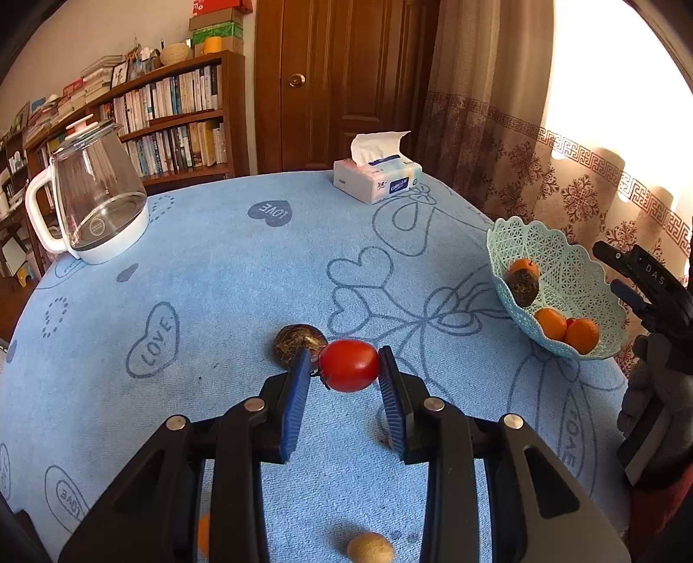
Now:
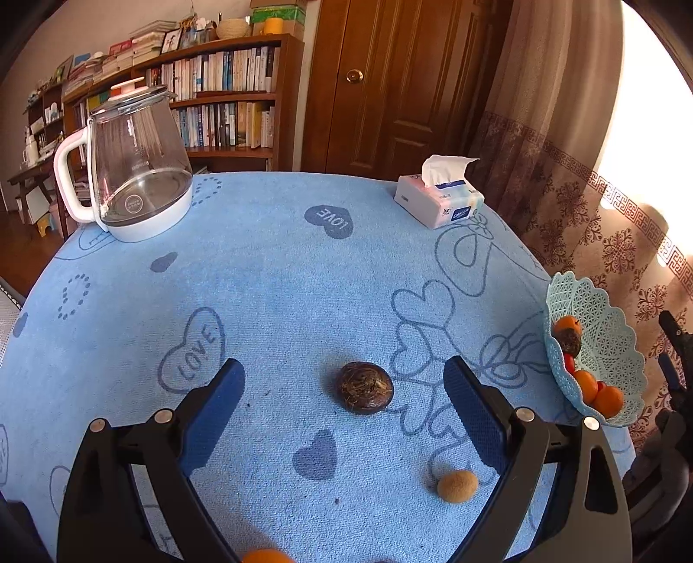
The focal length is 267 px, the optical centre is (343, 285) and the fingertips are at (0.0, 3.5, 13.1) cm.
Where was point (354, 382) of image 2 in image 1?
[287, 341]
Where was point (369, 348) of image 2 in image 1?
[306, 314]
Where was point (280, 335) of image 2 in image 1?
[225, 315]
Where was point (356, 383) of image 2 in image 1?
[288, 341]
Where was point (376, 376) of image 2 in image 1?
[307, 333]
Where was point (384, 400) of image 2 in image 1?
[318, 355]
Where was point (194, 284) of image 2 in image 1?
[153, 285]
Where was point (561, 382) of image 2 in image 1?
[519, 322]
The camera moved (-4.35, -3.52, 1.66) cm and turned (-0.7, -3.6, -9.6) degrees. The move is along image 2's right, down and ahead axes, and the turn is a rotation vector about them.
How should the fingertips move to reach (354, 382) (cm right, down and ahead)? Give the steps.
Match in image 1: (287, 341)
Lens distortion: small
Without the rotation = (287, 341) rotated by (0.7, 3.6, 9.6) degrees = (296, 328)
Shift in x = 296 - 354 = -58 px
Pixels from centre = 296 - 343 = -47 px
Depth = (focal length * move right - pixels from centre * move ahead) / shift = (267 * (-4.35) - (-47) * 1.66) / (-58) = (-1161.45 - (-78.02)) / (-58) = -1083.43 / (-58) = 18.7 cm
Right of the camera: about 0.8 cm
Down from the camera: about 7.1 cm
Offset = (right, down, depth) - fingertips = (0.8, 7.1, 18.7) - (0.0, 3.5, 13.1) = (0.8, 3.6, 5.6) cm
Between the fingers? no
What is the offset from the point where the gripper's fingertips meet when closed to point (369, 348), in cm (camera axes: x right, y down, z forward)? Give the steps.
Match in image 1: (306, 314)
Lens distortion: small
Without the rotation = (306, 314) rotated by (0.7, 3.6, 9.6) degrees = (319, 305)
Shift in x = 319 - 369 = -50 px
Pixels from centre = 319 - 343 = -24 px
Depth = (focal length * move right - pixels from centre * move ahead) / shift = (267 * (-4.35) - (-24) * 1.66) / (-50) = (-1161.45 - (-39.84)) / (-50) = -1121.61 / (-50) = 22.4 cm
Right of the camera = (x - centre x) * depth / focal length = (369 - 343) * 22.4 / 267 = 2.2 cm
Down from the camera = (y - centre y) * depth / focal length = (348 - 285) * 22.4 / 267 = 5.3 cm
Offset = (right, down, depth) - fingertips = (2.2, 5.3, 22.4) - (0.0, 3.5, 13.1) = (2.2, 1.8, 9.3) cm
Between the fingers? no
